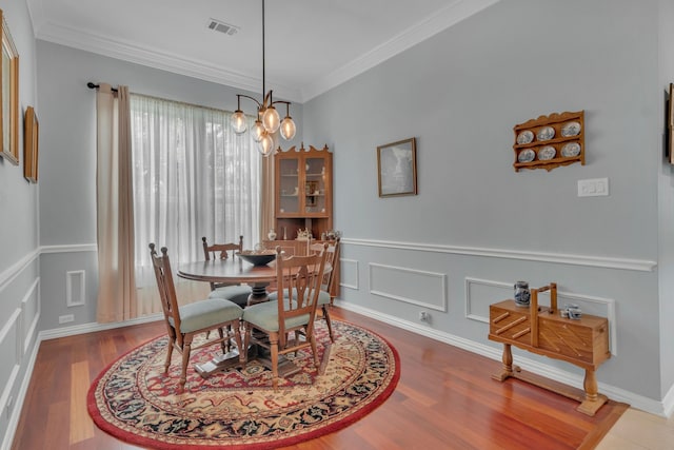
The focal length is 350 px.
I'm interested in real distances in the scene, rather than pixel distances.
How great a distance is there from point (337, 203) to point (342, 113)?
1.18 meters

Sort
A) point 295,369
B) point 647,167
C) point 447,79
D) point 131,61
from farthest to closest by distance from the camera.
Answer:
point 131,61
point 447,79
point 295,369
point 647,167

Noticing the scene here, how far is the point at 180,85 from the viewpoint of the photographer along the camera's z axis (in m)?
4.15

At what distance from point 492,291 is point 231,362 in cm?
220

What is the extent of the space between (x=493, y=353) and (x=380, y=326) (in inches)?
48.0

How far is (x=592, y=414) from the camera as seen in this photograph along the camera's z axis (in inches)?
80.3

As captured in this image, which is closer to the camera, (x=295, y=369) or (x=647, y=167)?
(x=647, y=167)

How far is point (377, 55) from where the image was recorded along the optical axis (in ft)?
12.7

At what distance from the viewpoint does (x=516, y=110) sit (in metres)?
2.69

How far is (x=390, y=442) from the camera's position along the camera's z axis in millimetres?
1821

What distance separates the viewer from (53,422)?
2016 mm

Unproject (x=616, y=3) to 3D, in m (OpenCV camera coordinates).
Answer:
(1.76, -1.39, 2.17)

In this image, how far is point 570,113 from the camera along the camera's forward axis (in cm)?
237

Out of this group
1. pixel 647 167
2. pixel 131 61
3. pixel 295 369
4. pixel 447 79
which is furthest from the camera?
pixel 131 61

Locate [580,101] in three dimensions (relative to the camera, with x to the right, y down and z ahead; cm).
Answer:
(165, -84, 234)

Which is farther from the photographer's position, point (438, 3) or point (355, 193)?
point (355, 193)

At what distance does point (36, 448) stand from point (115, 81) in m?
3.44

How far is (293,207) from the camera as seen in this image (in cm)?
470

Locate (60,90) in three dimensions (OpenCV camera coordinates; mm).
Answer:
(-2753, -1342, 3441)

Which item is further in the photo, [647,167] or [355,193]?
[355,193]

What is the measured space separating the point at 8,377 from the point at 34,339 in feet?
4.26

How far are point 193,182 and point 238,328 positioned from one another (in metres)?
2.24

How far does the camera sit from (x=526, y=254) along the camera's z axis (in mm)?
2633
